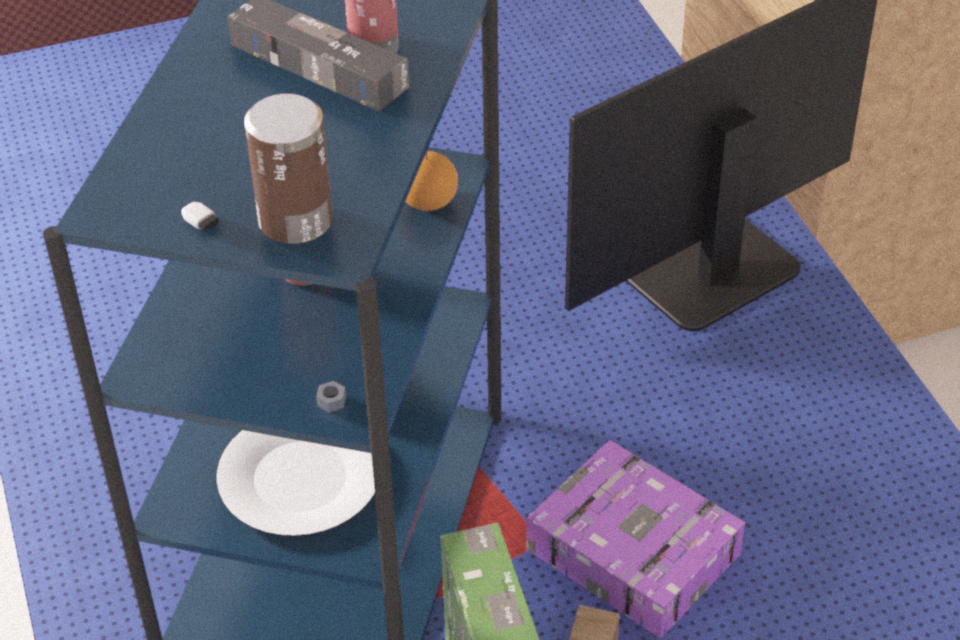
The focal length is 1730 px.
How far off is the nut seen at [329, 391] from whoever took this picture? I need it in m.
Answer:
1.69 m
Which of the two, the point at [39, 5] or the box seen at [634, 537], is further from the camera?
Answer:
the point at [39, 5]
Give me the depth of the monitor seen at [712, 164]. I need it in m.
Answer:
2.29 m
